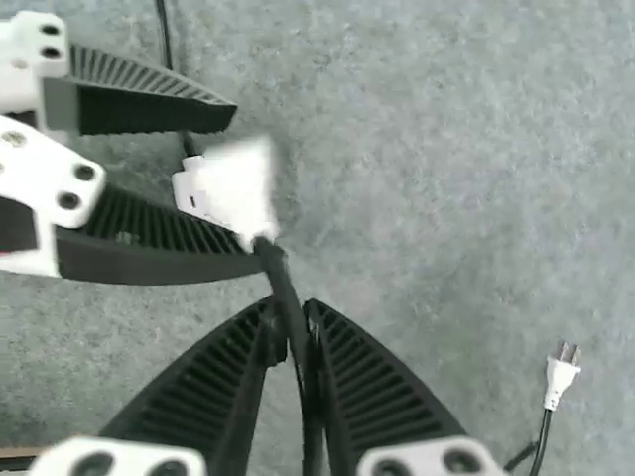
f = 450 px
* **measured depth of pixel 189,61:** 26.1 centimetres
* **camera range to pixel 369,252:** 30.3 centimetres
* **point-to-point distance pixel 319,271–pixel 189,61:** 14.9 centimetres
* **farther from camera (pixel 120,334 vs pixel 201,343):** pixel 120,334
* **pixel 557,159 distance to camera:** 33.8 centimetres
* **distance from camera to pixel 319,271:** 29.5 centimetres
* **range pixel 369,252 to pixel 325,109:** 9.8 centimetres
